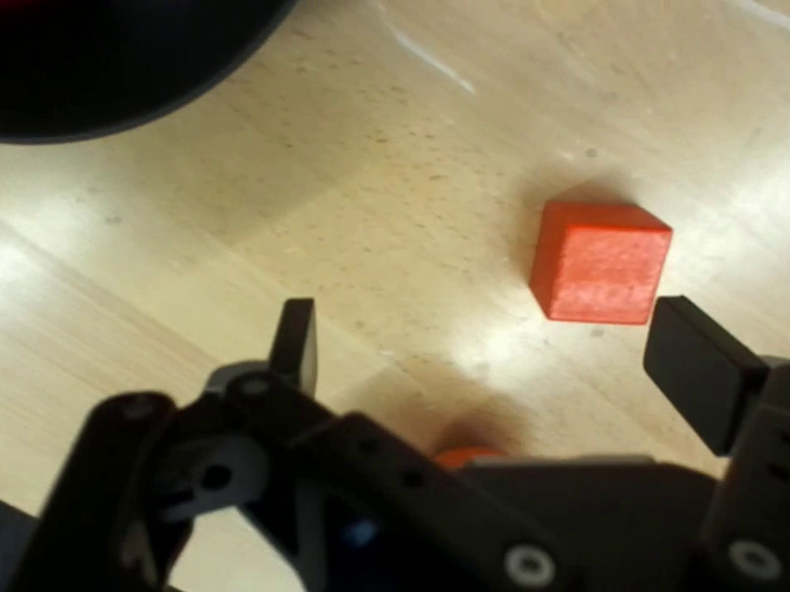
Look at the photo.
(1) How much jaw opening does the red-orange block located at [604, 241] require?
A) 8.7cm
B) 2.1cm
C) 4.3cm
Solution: C) 4.3cm
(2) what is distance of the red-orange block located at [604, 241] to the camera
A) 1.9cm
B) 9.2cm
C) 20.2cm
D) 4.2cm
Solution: C) 20.2cm
